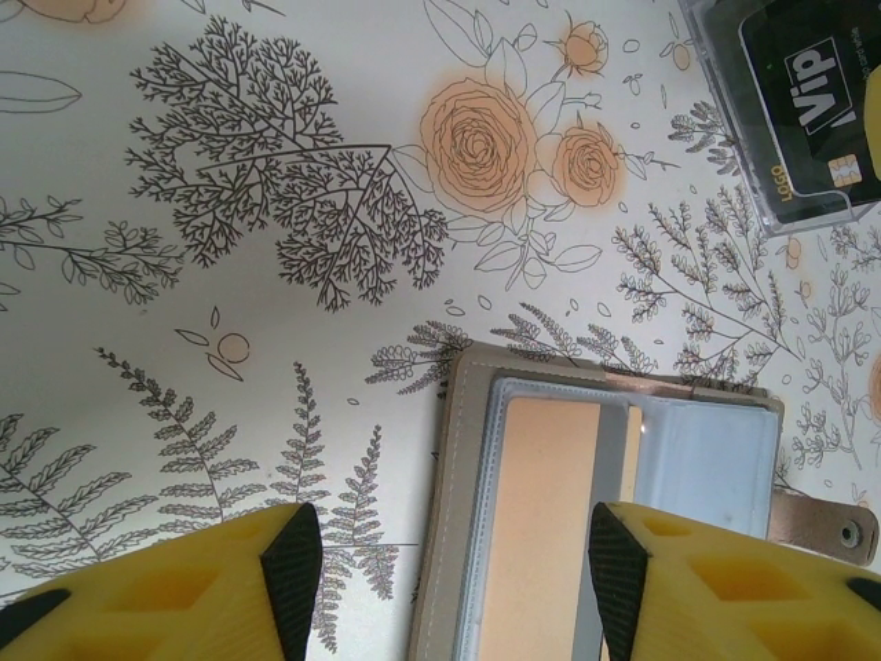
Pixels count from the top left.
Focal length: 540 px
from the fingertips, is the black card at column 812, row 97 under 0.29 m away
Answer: Yep.
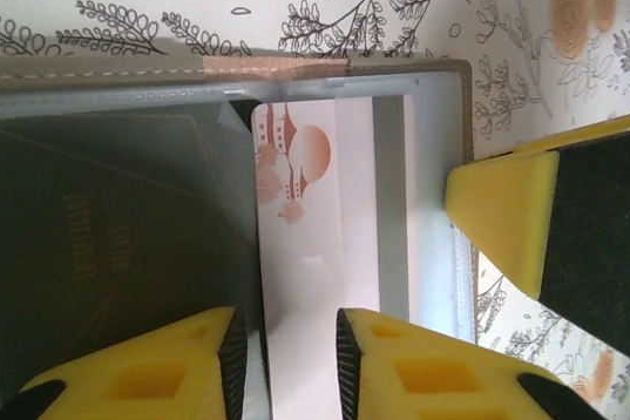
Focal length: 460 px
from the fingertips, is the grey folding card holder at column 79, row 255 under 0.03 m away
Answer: Nope.
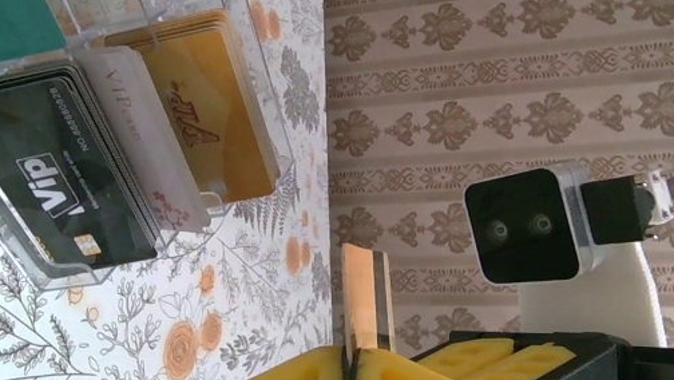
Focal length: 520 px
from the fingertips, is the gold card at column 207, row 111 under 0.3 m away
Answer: Yep.
